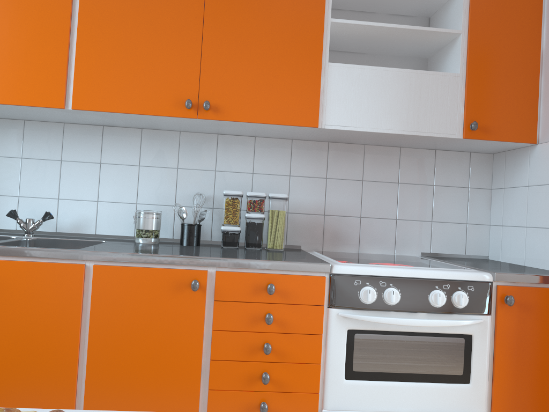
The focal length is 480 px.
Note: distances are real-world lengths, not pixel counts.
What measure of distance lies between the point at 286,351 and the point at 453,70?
146cm

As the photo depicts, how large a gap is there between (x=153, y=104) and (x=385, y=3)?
4.12 feet

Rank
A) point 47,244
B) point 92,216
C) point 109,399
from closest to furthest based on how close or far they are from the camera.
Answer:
point 109,399 < point 47,244 < point 92,216

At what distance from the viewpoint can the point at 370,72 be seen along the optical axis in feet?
6.82

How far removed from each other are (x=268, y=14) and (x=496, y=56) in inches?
40.5

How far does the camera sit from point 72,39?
6.51 feet

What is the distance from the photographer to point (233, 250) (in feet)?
6.74

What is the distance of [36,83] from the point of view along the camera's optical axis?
6.42 ft

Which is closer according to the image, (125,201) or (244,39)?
(244,39)

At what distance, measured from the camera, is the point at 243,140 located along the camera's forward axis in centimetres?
238

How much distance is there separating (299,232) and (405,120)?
73 cm

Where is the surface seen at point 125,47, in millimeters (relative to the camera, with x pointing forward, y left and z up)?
(1988, 565, 641)

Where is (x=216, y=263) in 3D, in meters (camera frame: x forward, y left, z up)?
(1.69, 0.15, -0.22)

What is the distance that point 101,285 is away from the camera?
1655 mm

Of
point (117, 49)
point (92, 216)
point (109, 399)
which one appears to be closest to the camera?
point (109, 399)

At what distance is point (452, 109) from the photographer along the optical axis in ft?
6.90

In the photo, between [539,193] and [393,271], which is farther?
[539,193]

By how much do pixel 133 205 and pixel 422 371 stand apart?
4.85 ft

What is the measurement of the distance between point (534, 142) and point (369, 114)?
76 centimetres

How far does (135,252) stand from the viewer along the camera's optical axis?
1.70m

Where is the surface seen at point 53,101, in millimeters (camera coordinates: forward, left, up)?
(1961, 854, 411)

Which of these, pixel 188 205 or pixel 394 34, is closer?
pixel 394 34

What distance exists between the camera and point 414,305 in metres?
1.72
